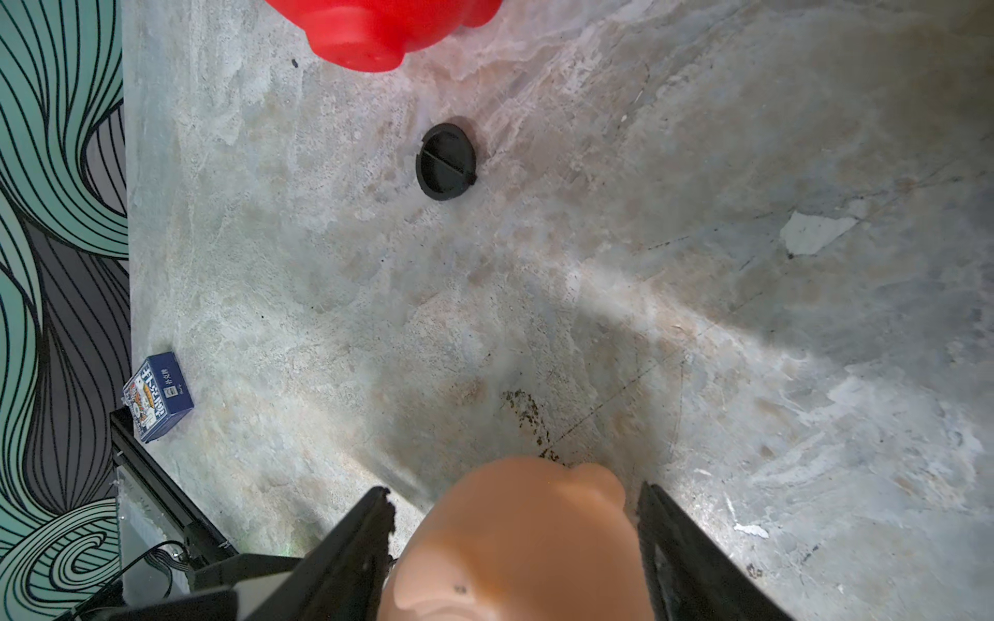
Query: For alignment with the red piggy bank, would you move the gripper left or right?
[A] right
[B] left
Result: B
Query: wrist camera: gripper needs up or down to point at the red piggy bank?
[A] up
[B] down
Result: A
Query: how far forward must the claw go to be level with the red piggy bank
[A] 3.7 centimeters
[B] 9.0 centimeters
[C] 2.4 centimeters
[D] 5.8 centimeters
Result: B
